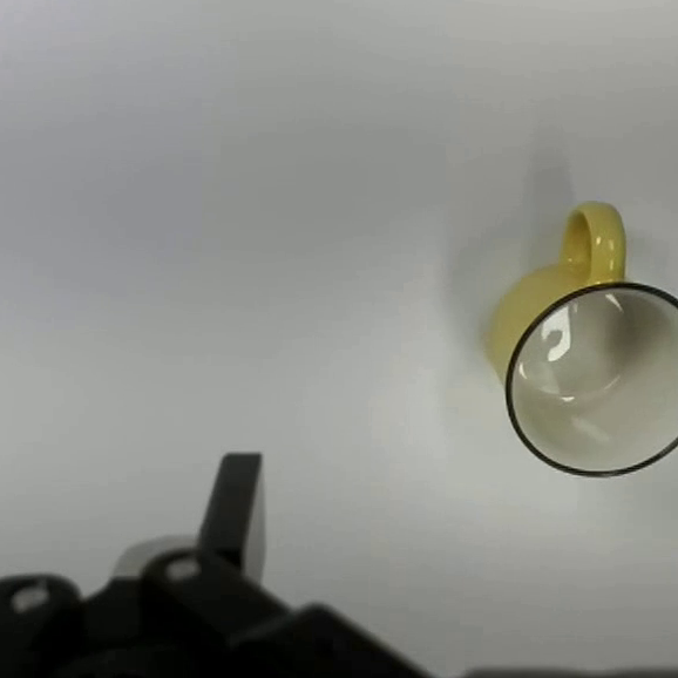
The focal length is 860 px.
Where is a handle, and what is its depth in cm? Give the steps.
Position in the image: (596, 228)
Edge pixels: (592, 202), (592, 284)
Size in pixels = 284 - 202 = 82 px
Actual size ≈ 3.9 cm
Distance from the camera = focal length * actual size / size in pixels = 860 * 3.9 / 82 = 40.9 cm
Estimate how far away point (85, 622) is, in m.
0.11
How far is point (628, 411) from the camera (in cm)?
44.4
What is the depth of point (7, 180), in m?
0.44
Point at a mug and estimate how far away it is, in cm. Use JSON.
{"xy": [596, 341], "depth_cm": 46.5}
